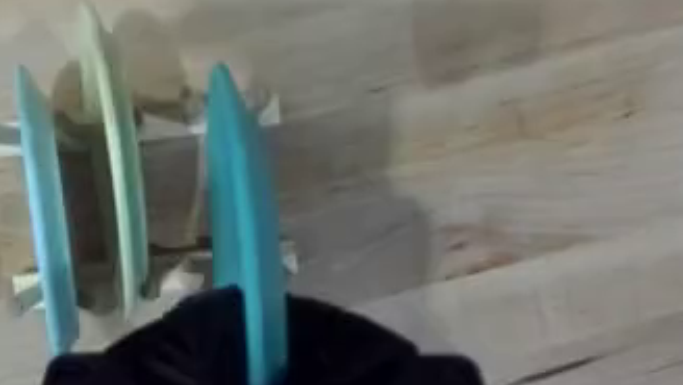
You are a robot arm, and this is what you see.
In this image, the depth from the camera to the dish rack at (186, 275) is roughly thirteen inches.
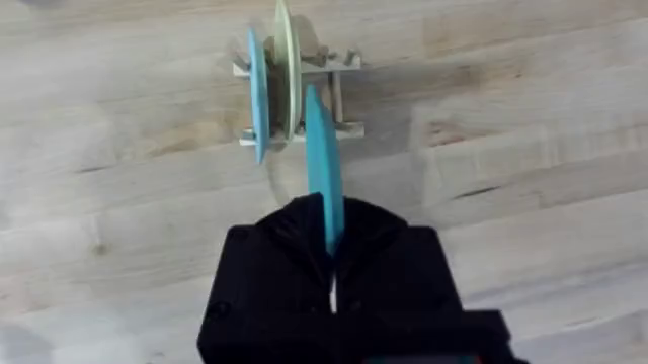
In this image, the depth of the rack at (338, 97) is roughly fifteen inches.
